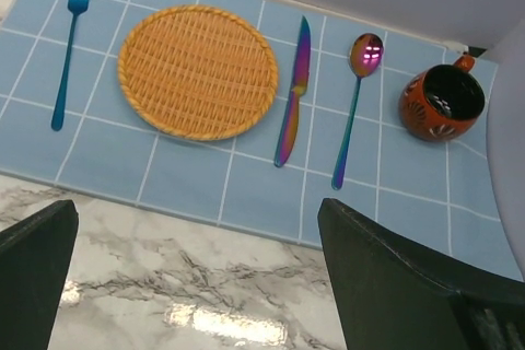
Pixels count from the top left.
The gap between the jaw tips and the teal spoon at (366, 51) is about 437 mm.
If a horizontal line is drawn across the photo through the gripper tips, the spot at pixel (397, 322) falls below it.
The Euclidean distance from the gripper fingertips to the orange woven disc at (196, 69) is 362 mm.
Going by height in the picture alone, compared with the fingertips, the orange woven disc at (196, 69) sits higher.
